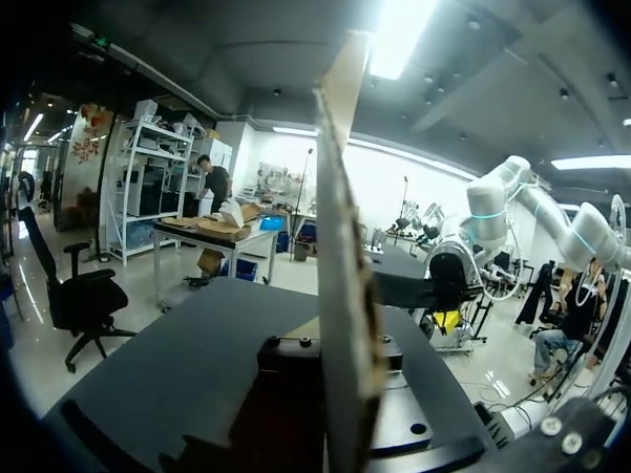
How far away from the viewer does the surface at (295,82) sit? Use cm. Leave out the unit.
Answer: 330.3
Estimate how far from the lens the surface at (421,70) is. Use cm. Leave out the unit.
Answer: 211.9
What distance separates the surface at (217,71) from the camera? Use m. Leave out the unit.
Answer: 2.655
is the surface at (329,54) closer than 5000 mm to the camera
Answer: yes
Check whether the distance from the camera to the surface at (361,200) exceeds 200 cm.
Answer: yes
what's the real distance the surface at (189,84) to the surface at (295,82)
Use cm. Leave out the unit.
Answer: 190.0
